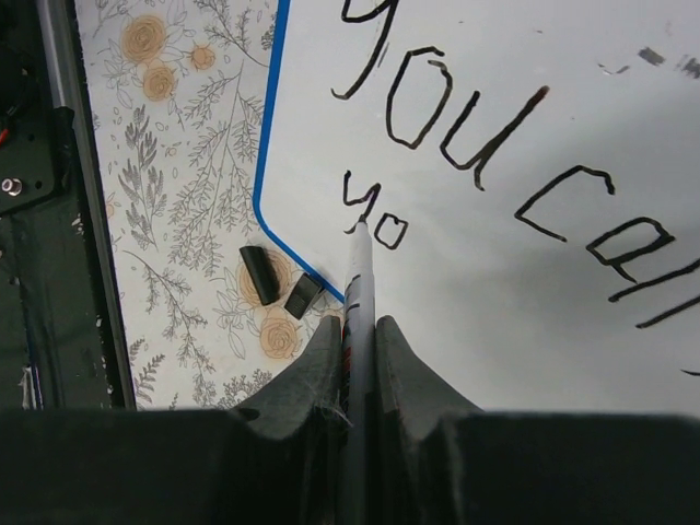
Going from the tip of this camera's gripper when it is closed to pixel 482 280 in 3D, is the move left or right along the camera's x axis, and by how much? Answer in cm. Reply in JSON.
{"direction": "right", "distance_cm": 5.5}

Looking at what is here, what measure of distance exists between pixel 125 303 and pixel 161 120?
13.8cm

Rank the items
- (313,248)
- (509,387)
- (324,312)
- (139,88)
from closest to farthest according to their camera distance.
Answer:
1. (509,387)
2. (313,248)
3. (324,312)
4. (139,88)

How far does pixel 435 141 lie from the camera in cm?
18.4

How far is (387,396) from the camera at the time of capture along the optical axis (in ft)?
0.28

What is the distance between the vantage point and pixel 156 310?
1.116 feet

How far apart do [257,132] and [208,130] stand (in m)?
0.04

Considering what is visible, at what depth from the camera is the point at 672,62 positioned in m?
0.12

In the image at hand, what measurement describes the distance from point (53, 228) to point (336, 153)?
0.876 ft

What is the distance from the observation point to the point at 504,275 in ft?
0.64

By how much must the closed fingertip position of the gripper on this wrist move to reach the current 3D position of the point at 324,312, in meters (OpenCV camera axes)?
(-0.020, 0.012, 0.160)

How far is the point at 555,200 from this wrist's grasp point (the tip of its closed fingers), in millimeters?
82

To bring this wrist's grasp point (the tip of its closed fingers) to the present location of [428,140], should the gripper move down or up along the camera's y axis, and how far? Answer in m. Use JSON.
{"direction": "up", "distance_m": 0.068}

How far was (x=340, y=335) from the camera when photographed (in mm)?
131

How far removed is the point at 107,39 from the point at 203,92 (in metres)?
0.10

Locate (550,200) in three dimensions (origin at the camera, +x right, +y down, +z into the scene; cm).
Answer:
(7.1, -2.2, 16.6)

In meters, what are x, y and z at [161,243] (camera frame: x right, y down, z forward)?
(-0.136, -0.014, 0.345)

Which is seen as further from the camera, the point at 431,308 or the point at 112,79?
the point at 112,79

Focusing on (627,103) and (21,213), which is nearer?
(627,103)

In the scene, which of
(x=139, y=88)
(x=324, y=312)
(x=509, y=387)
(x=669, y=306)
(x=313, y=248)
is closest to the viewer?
(x=669, y=306)

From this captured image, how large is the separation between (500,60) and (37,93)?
37.7 centimetres

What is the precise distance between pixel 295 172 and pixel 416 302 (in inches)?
3.64

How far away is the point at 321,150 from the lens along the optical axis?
229 millimetres

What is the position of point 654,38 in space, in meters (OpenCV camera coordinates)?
(0.080, -0.058, 0.121)

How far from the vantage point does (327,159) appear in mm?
229

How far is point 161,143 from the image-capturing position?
0.35m

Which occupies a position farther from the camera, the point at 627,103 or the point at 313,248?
the point at 313,248
